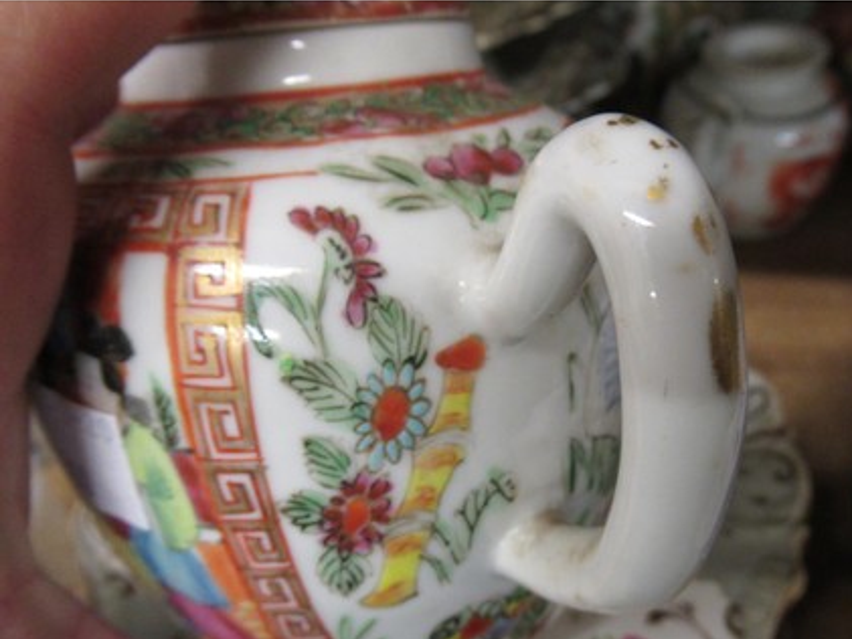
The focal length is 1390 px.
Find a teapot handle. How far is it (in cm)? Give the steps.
Pixel: (656, 344)
Opposite edges: (612, 114), (644, 607)
Apparent size = √((644 - 612)² + (607 - 114)²) = 494 px
Real size ≈ 7.4 cm
Depth = focal length · real size / apparent size = 1390 · 7.4 / 494 = 20.8 cm
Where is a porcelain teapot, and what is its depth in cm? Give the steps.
Pixel: (387, 348)
Opposite edges: (102, 124), (685, 579)
Apparent size = √((685 - 102)² + (579 - 124)²) = 740 px
Real size ≈ 12.8 cm
Depth = focal length · real size / apparent size = 1390 · 12.8 / 740 = 24.0 cm
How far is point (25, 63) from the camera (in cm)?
23.3
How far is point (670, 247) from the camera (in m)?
0.200
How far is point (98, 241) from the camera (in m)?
0.247
